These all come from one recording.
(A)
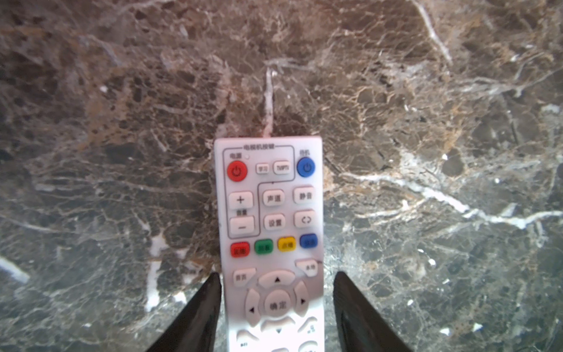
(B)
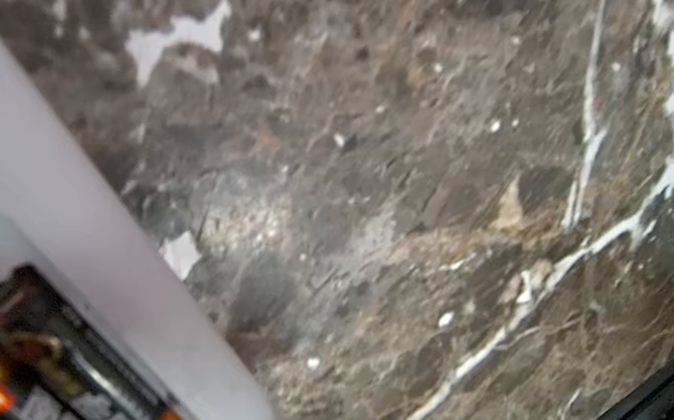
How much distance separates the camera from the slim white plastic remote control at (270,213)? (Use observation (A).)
Estimated at 86 millimeters.
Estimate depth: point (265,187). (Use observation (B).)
I'd estimate 102 millimeters.
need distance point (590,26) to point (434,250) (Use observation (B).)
Around 75 millimeters, point to point.
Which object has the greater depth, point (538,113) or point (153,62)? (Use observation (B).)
Probably point (538,113).
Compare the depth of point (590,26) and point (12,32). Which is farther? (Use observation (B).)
Point (590,26), by depth.
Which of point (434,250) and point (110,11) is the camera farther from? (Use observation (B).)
Point (434,250) lies farther out.
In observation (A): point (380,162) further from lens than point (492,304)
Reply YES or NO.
NO
